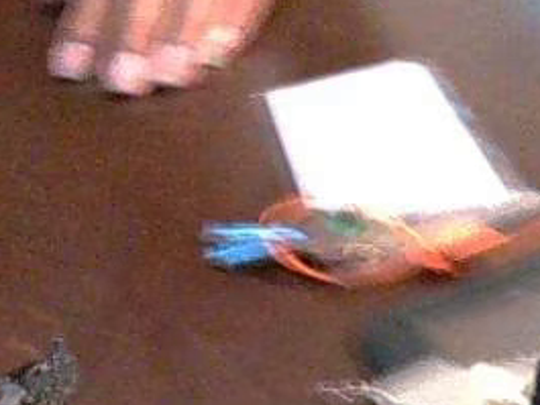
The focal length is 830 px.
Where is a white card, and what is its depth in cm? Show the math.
Location: (378, 139)
Edges: (293, 169), (467, 128)
Size in the image = √((467 − 293)² + (169 − 128)²) = 179 px
True size ≈ 6.4 cm
Distance from the camera = focal length × true size ÷ size in the image = 830 × 6.4 ÷ 179 = 29.7 cm
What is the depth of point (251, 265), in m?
0.25
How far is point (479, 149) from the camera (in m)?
0.28
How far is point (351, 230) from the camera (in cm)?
25.6
